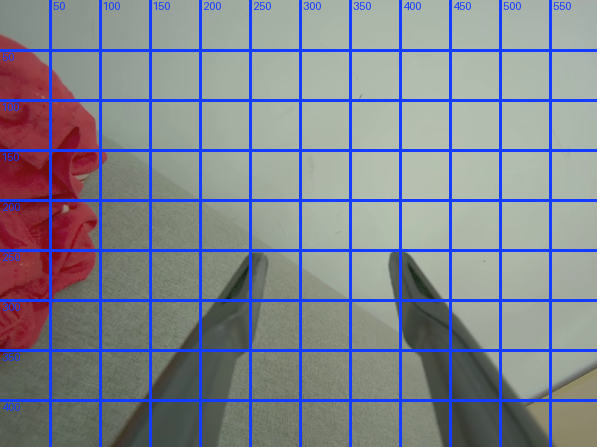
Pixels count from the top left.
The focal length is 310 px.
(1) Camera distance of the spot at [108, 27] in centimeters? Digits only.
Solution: 49.4
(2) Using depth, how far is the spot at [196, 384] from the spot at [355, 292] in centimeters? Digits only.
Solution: 79.1
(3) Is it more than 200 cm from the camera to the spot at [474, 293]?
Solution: No
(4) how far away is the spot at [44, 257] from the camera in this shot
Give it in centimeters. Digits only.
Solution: 18.2
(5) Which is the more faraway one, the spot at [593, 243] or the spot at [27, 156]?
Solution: spot at [593, 243]
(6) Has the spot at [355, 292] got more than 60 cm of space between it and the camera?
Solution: Yes
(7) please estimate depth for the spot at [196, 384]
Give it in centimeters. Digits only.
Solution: 6.6
